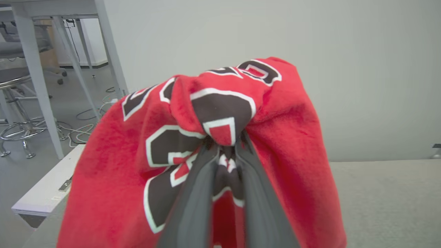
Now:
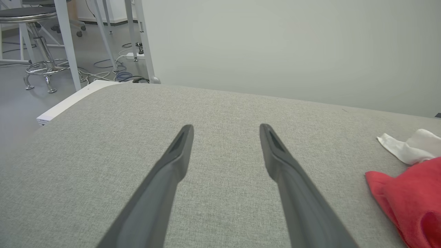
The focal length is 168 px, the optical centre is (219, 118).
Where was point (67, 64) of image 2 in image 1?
[45, 124]
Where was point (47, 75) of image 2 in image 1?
[25, 140]
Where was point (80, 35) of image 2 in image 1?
[61, 82]
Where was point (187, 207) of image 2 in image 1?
out of view
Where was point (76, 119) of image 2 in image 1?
out of view
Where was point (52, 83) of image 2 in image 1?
[30, 145]
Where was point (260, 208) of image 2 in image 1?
out of view
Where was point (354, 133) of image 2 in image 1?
[372, 218]
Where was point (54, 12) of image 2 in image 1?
[28, 74]
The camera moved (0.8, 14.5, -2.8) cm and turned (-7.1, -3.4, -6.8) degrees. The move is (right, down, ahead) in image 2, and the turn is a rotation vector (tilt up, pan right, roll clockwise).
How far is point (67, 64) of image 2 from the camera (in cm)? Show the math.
In image 1: (45, 124)
Lens distortion: too large to triangulate
Estimated depth ≈ 114.0 cm
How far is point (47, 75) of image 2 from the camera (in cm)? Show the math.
In image 1: (25, 140)
Lens distortion: too large to triangulate
Estimated depth ≈ 100.8 cm
